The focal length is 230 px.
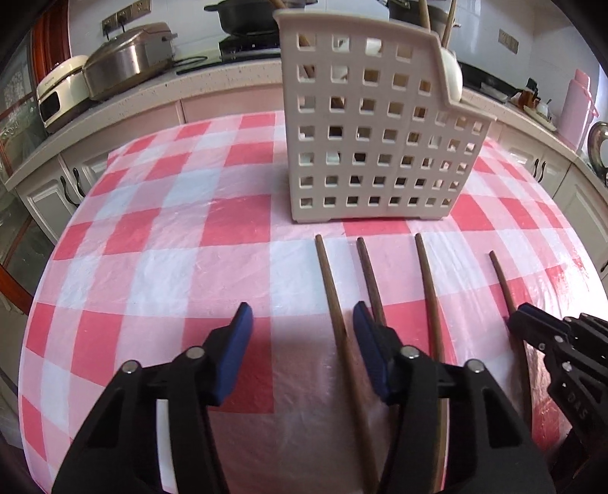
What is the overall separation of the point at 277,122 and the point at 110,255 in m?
0.291

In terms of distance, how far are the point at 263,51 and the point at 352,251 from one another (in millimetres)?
540

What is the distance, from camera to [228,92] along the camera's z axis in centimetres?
31.5

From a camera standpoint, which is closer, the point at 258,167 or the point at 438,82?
the point at 438,82

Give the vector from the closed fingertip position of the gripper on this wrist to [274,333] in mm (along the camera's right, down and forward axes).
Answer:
(-16, 13, -2)

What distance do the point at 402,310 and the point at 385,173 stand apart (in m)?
0.091

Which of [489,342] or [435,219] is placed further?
[435,219]

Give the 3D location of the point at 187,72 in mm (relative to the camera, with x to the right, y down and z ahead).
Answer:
(-220, -339, 308)

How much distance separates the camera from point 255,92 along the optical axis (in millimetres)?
323

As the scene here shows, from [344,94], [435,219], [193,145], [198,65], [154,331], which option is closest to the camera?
[344,94]

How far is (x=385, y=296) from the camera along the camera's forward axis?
0.143 metres

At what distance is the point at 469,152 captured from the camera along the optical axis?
0.128 m

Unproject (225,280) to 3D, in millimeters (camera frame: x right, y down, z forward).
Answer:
(-52, 20, 151)

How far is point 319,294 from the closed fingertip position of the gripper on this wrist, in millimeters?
19

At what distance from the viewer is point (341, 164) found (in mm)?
141

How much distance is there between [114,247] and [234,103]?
1.008 ft

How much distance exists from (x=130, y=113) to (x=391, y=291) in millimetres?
487

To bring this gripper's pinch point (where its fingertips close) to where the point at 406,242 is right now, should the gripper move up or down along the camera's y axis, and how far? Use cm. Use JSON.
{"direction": "up", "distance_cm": 4.1}

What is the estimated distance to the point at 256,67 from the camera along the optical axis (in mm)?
278

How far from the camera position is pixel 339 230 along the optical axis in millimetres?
179

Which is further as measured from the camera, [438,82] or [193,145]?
[193,145]

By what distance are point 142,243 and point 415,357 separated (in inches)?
8.39

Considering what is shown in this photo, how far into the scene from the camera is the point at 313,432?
93mm

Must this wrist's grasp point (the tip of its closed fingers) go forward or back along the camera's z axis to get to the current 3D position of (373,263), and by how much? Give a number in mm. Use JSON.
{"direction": "forward", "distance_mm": 28}

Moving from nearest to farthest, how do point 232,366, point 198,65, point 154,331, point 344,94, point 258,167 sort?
point 232,366
point 344,94
point 154,331
point 258,167
point 198,65

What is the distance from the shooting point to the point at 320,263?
0.518 feet

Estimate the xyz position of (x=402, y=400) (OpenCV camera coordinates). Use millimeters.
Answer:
(33, 50, 61)
